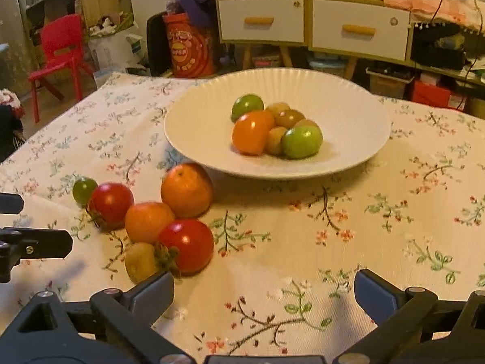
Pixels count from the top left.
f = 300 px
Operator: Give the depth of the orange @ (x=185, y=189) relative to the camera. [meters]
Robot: 0.216 m.
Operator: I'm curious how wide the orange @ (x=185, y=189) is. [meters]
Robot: 0.038 m.
